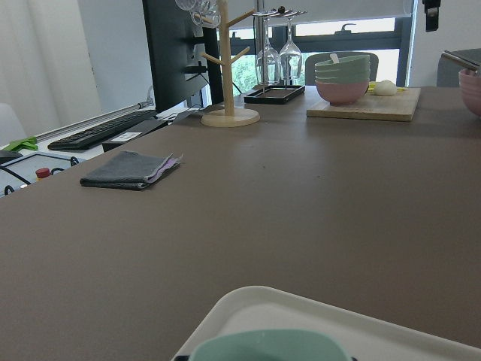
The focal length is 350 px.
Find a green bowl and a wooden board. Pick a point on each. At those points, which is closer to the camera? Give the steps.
Green bowl: at (263, 345), depth ≈ 17.3 cm
Wooden board: at (398, 108), depth ≈ 81.1 cm
Depths: 17.3 < 81.1
Answer: green bowl
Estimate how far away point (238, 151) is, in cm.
66.2
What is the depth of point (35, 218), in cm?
46.8
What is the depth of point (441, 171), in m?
0.518
